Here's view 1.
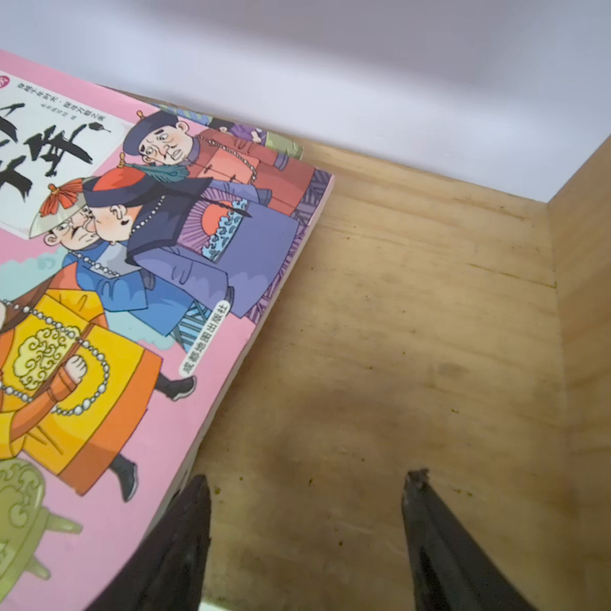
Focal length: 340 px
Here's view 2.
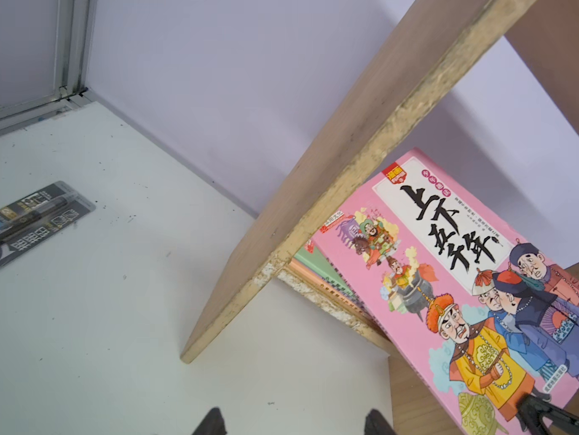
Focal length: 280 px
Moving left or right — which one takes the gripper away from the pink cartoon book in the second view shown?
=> Left.
